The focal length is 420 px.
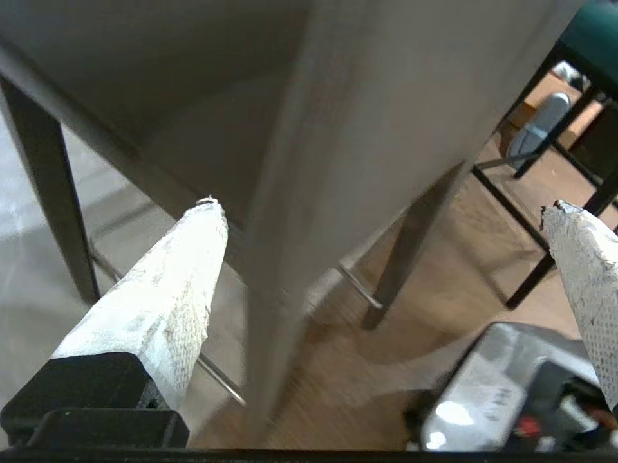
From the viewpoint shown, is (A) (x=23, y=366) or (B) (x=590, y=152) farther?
(B) (x=590, y=152)

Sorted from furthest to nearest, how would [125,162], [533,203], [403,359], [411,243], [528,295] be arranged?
[533,203] > [528,295] > [403,359] > [411,243] > [125,162]

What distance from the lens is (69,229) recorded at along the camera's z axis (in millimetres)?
624

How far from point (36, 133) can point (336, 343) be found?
2.057ft

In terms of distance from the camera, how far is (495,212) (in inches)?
48.74

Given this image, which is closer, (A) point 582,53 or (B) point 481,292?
(A) point 582,53

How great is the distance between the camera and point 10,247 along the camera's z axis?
90.8 centimetres

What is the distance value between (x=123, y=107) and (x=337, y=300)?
0.66 metres

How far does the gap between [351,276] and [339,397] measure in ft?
0.95

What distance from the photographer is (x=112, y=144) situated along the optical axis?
36.5 centimetres

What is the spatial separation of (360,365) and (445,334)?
8.90 inches

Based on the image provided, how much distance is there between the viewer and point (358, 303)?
95.1cm

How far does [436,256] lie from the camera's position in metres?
1.08

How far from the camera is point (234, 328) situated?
0.86 m

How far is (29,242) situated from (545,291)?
1.24 m

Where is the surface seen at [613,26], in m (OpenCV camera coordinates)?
(0.533, -0.361, 0.679)

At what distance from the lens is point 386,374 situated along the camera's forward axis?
0.85 m

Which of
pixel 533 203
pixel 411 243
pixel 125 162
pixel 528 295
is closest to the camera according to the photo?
pixel 125 162

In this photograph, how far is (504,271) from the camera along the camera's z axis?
109.1 cm

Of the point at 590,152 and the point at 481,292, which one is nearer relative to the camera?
the point at 481,292

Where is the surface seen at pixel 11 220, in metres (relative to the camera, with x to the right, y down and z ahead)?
(-0.631, -0.024, 0.952)

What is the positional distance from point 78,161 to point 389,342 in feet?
2.87

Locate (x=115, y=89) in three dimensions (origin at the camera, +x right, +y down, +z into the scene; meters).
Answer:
(-0.175, -0.130, 0.400)
